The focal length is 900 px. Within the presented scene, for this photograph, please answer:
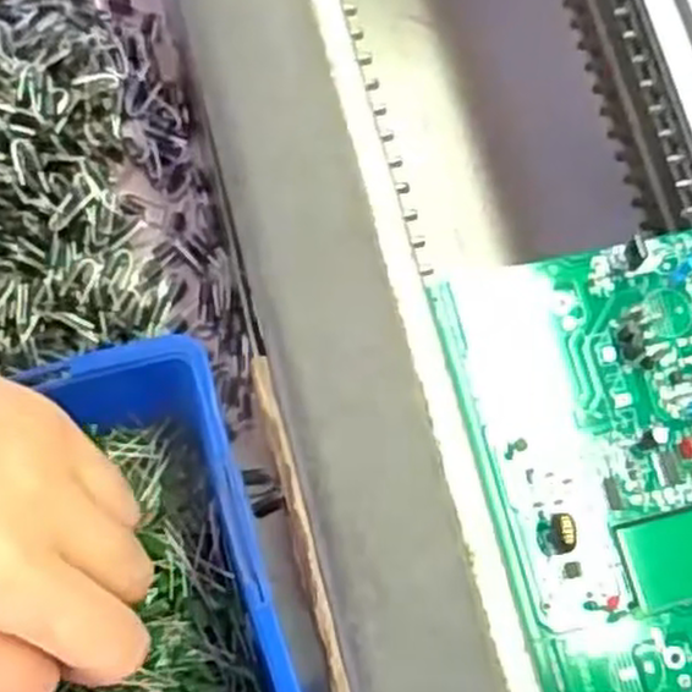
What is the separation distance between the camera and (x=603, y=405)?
0.273m

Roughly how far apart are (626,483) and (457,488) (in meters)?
0.053

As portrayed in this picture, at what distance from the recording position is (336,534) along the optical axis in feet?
0.804

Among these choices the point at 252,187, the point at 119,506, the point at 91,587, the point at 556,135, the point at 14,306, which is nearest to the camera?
the point at 91,587

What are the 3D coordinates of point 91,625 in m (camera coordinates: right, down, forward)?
(-0.060, 0.065, 0.206)

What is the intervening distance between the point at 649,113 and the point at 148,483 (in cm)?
20.8

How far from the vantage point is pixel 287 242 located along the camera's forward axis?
270mm

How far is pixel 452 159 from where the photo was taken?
1.358 ft

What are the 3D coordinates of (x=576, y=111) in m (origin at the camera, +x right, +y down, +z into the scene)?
(0.105, -0.106, 0.417)

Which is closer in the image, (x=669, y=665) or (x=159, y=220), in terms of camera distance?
(x=669, y=665)

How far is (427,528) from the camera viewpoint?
24.2cm

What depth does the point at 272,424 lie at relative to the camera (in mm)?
259

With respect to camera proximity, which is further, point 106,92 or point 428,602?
point 106,92

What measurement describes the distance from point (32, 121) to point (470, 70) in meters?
0.203

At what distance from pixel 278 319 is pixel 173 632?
0.099m

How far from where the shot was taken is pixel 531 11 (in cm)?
43.8

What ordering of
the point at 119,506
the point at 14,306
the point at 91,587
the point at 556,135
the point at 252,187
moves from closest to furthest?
the point at 91,587, the point at 119,506, the point at 252,187, the point at 14,306, the point at 556,135

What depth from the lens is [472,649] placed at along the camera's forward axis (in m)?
0.234

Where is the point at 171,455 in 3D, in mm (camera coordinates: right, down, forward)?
(-54, 34, 277)

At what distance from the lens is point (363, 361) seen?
0.842 ft

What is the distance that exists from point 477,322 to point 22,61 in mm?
190

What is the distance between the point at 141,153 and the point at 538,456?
182 millimetres

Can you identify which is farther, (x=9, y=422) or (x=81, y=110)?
(x=81, y=110)
